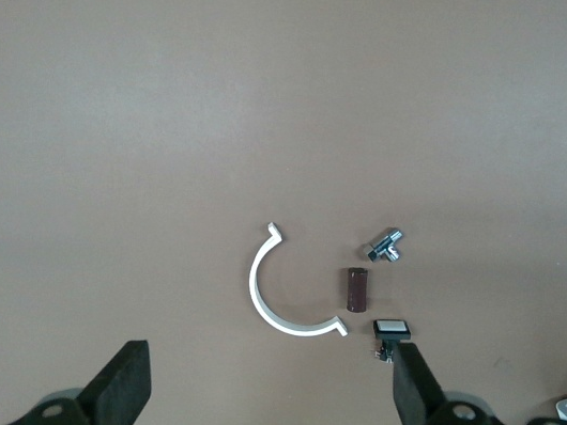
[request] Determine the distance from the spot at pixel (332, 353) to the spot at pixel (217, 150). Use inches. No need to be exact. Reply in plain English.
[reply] Measured in 3D, the distance from the spot at pixel (332, 353) to the spot at pixel (217, 150) is 14 inches.
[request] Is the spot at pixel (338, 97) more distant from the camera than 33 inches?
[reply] no
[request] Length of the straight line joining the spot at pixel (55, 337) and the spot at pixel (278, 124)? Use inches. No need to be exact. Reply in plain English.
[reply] The distance from the spot at pixel (55, 337) to the spot at pixel (278, 124) is 19 inches.
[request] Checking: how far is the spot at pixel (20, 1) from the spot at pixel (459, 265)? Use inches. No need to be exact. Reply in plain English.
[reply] The spot at pixel (459, 265) lies at a distance from the spot at pixel (20, 1) of about 29 inches.
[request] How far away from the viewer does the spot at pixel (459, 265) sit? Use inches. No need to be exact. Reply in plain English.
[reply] As far as I can tell, the spot at pixel (459, 265) is 24 inches from the camera.
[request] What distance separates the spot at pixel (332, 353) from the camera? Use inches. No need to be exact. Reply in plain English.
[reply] The depth at the spot at pixel (332, 353) is 25 inches.
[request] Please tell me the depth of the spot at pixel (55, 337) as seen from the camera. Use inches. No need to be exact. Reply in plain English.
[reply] The spot at pixel (55, 337) lies at roughly 26 inches from the camera.
